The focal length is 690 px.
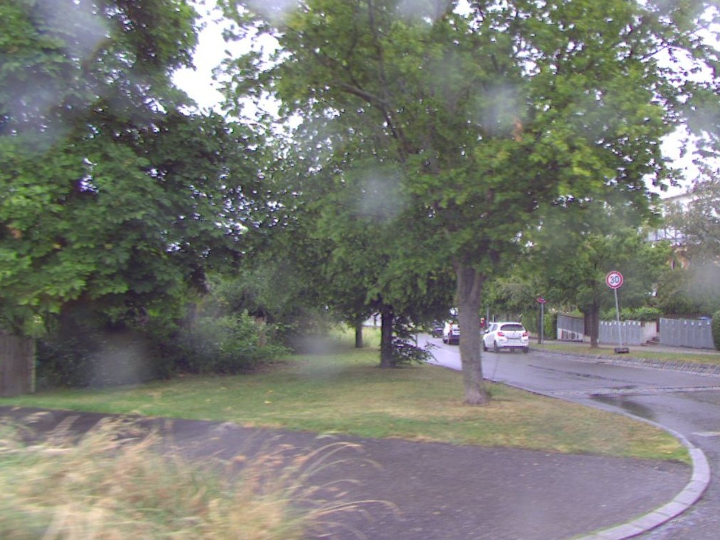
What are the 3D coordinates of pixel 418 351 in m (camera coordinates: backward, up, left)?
(-20.01, -2.30, -1.71)

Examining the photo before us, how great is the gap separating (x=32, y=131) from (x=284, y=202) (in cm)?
545

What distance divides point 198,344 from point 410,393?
30.1 feet

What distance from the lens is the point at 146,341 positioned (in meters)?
16.3

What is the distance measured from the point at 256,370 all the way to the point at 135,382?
4.80 metres

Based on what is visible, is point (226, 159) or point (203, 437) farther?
point (226, 159)

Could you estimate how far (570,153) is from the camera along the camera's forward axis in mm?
7065

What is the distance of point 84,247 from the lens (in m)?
12.7

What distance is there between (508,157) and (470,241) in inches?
47.4

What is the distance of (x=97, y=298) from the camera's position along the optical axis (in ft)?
45.2

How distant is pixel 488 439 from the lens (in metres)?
7.84

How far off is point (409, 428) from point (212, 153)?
9431 millimetres

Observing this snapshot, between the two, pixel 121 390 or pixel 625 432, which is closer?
pixel 625 432

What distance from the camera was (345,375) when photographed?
16664 mm

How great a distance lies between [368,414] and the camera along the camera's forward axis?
364 inches

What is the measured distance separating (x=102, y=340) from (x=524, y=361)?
2281 centimetres

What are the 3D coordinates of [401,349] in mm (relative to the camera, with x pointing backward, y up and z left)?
(-19408, -2144, -1168)

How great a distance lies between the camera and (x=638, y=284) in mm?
26751

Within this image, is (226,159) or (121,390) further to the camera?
(226,159)

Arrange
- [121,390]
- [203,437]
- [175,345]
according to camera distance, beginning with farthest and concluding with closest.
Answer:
[175,345] → [121,390] → [203,437]

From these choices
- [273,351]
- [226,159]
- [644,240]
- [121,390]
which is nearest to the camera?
[121,390]

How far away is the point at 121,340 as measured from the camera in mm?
15842

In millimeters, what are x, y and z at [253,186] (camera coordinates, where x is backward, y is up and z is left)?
(-16590, 1861, 2483)
